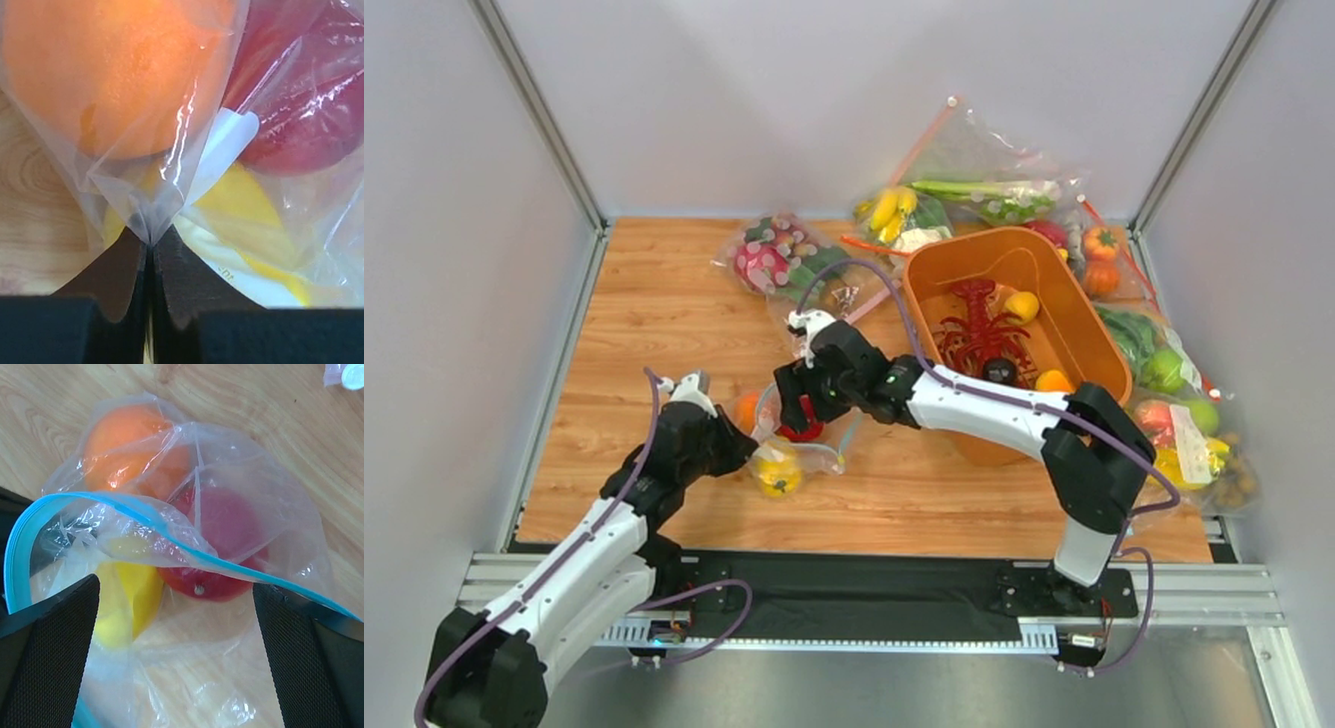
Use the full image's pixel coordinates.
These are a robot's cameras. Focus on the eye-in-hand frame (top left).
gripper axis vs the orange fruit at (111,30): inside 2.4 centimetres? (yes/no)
No.
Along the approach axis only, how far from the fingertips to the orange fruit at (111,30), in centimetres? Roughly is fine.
2
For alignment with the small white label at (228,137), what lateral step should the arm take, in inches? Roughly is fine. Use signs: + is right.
1
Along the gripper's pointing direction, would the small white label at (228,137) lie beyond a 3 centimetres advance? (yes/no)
No.
